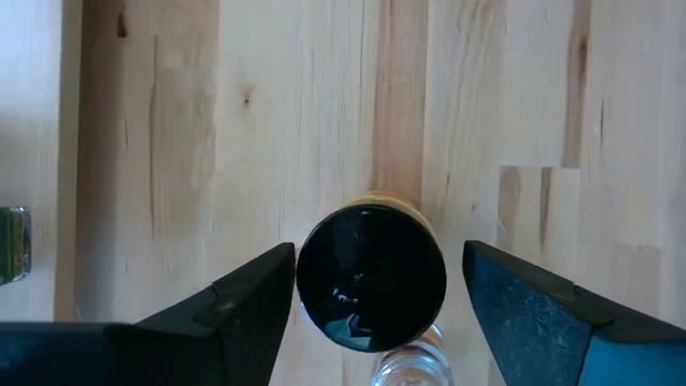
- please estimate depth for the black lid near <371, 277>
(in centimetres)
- 11.2 cm.
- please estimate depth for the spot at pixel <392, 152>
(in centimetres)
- 20.9 cm.
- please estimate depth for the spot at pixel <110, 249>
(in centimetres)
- 23.9 cm.
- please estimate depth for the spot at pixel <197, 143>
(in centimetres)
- 22.6 cm.
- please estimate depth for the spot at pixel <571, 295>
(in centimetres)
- 6.8 cm.
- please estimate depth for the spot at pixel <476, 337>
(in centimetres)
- 20.6 cm.
